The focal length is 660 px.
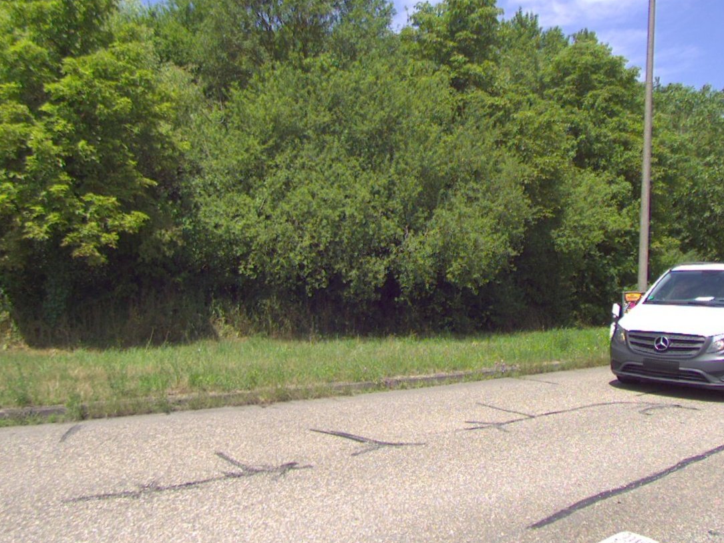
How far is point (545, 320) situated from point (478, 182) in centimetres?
746

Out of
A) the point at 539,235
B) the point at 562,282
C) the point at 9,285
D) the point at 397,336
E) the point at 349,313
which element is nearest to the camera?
the point at 9,285

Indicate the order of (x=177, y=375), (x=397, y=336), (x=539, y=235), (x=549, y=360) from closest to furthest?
(x=177, y=375), (x=549, y=360), (x=397, y=336), (x=539, y=235)

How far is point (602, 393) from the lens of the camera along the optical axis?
29.8ft

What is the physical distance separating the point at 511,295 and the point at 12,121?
13907mm

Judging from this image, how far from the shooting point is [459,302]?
60.8ft

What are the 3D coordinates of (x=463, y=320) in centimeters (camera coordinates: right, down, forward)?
(276, 131, 1832)

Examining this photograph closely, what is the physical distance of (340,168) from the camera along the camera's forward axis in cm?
1445

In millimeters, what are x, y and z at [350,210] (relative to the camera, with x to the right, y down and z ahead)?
(-255, -1190, 13564)

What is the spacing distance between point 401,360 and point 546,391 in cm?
213

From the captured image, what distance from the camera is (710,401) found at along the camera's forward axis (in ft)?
28.4

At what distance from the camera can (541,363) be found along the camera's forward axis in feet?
36.2

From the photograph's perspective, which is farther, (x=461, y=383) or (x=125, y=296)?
(x=125, y=296)

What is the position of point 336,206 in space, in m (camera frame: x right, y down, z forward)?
(-0.53, -1.30, 13.83)

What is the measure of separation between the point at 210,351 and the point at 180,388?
3.09 meters

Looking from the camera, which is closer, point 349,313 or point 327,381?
point 327,381

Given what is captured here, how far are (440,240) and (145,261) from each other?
6.36m

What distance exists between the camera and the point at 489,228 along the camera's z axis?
13.7m

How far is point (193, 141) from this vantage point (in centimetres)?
1684

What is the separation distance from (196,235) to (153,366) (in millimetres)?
6561

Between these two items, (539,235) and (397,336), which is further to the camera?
(539,235)

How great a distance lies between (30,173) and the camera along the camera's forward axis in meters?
11.5

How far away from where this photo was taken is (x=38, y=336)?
12.8 metres
